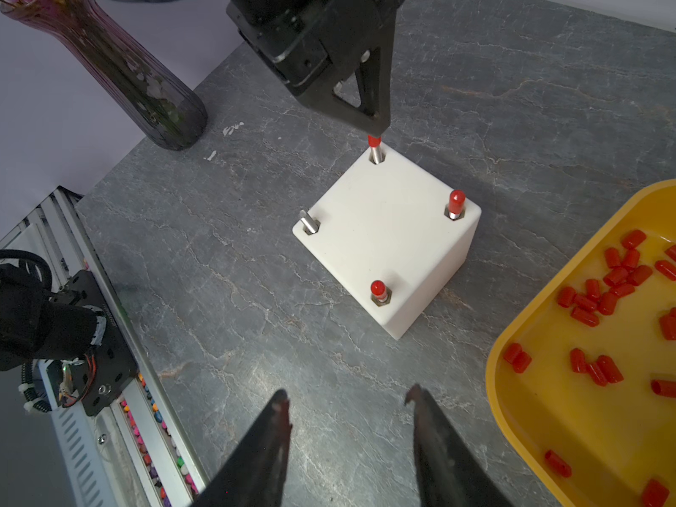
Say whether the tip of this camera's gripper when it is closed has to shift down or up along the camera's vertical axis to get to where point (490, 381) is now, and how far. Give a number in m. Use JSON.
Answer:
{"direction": "down", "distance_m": 0.038}

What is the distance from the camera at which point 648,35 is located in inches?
12.86

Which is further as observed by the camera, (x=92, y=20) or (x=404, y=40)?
(x=404, y=40)

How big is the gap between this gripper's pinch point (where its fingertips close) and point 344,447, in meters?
0.217

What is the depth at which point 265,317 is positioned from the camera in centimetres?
34.2

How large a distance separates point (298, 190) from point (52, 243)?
0.444 m

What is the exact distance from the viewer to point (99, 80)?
39.0cm

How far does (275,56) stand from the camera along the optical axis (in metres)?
0.112

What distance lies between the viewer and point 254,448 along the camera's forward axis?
0.073 metres

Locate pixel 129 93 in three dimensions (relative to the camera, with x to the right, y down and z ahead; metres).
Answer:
(-0.290, -0.209, 0.401)

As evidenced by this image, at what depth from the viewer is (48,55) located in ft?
1.405

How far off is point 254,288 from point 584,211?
37.4cm

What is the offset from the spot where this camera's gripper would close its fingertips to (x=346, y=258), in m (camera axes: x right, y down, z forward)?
(0.003, -0.045, 0.122)

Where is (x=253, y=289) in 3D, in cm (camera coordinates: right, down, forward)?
(-10.4, 4.1, 36.0)

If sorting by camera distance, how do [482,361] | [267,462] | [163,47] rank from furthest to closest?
[163,47] → [482,361] → [267,462]

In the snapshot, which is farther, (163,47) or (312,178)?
(163,47)

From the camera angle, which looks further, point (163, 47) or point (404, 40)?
point (163, 47)

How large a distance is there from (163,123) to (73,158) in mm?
224

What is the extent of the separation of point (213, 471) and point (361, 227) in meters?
0.281

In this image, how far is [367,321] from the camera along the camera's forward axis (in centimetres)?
30.7

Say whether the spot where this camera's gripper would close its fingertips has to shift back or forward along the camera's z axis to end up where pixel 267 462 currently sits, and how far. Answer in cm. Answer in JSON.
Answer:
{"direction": "back", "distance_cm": 1.9}

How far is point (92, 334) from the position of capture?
376 millimetres

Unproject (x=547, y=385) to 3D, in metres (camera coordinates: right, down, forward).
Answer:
(0.183, 0.107, 0.243)

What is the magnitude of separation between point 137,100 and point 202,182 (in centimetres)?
13.1

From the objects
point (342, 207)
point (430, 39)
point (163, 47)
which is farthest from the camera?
point (163, 47)

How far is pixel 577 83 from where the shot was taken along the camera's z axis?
0.331 meters

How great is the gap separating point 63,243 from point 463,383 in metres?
0.627
